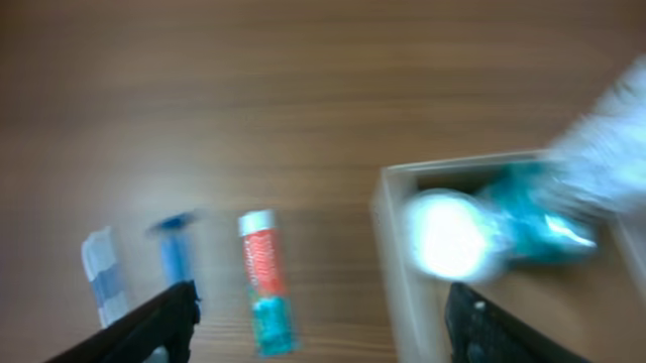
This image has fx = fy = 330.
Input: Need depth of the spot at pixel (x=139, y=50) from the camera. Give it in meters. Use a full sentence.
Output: Looking through the camera, the spot at pixel (x=139, y=50) is about 0.476 m away.
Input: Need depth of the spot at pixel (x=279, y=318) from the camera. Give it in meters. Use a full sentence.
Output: Looking through the camera, the spot at pixel (x=279, y=318) is about 0.330 m away.
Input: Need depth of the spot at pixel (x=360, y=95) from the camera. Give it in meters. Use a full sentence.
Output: Looking through the camera, the spot at pixel (x=360, y=95) is about 0.435 m away.
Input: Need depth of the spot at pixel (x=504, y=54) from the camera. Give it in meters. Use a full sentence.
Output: Looking through the camera, the spot at pixel (x=504, y=54) is about 0.452 m away.
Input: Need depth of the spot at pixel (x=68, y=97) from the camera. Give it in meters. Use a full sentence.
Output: Looking through the camera, the spot at pixel (x=68, y=97) is about 0.450 m away.
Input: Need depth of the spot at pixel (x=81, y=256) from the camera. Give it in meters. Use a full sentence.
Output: Looking through the camera, the spot at pixel (x=81, y=256) is about 0.368 m away.
